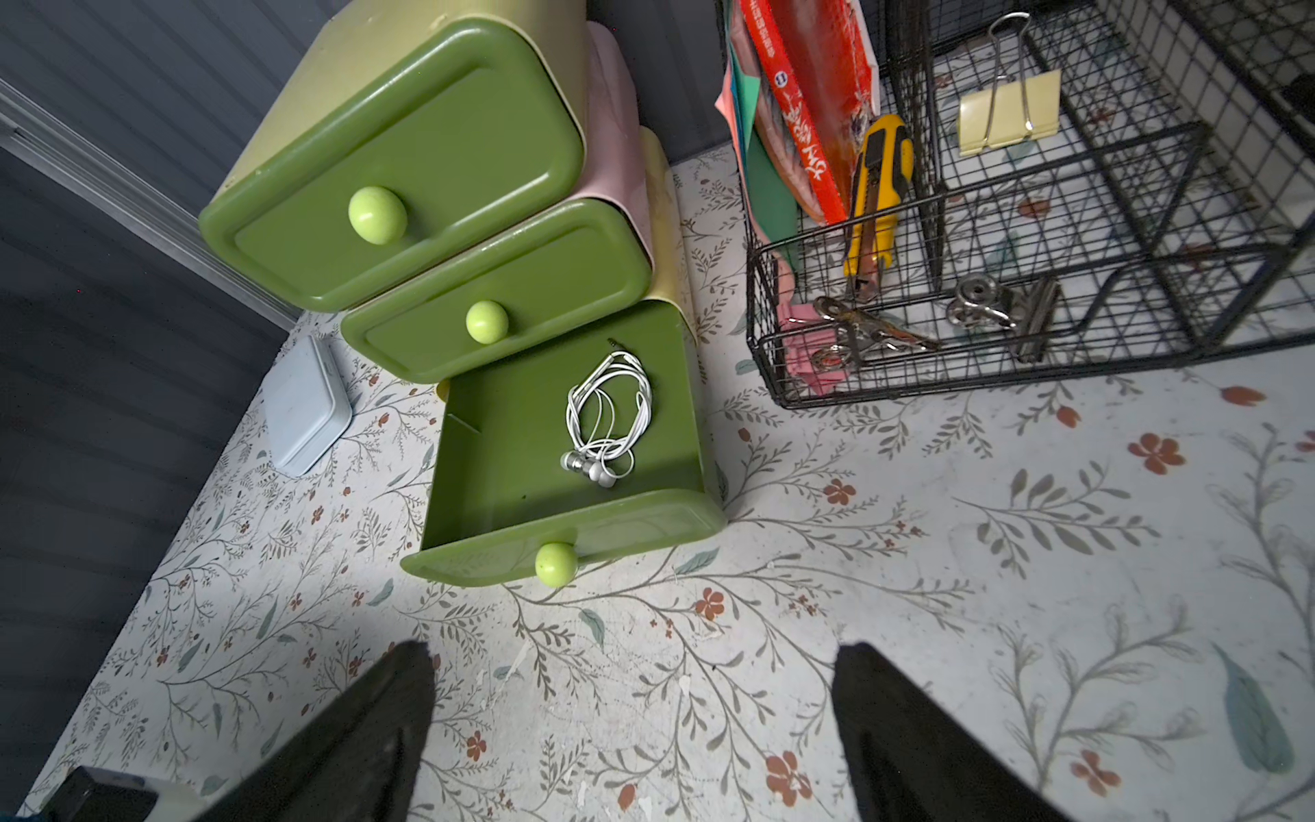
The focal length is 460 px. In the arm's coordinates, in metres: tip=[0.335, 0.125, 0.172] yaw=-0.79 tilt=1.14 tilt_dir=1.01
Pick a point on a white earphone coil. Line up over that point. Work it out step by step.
White earphone coil: at (604, 419)
Spot straight below the gripper: (793, 717)
Offset right in the image ≈ -0.101 m
Offset up in the image ≈ 0.175 m
Image right, in the arm's axes = (cos(yaw), sin(yaw)) = (cos(-0.79), sin(-0.79)) = (0.704, -0.710)
Image up, in the arm's axes = (-sin(yaw), cos(yaw)) = (0.710, 0.704)
Move = offset right × image right + offset up × image up = -0.101 × (0.704, -0.710) + 0.175 × (0.710, 0.704) = (0.053, 0.195) m
Goal = tip + move = (0.335, 0.125) + (0.053, 0.195) = (0.388, 0.320) m
Length of the move = √(0.053² + 0.195²) = 0.202 m
Lined up before the move (within 0.02 m)? 0.202 ≥ 0.02, so no
